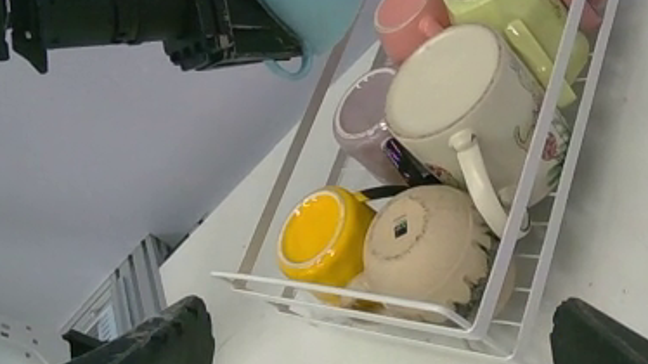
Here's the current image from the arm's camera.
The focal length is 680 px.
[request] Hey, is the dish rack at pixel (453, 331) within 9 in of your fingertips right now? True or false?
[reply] false
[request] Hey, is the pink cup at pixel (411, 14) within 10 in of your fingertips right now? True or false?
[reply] false
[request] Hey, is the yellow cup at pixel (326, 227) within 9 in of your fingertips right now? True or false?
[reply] false
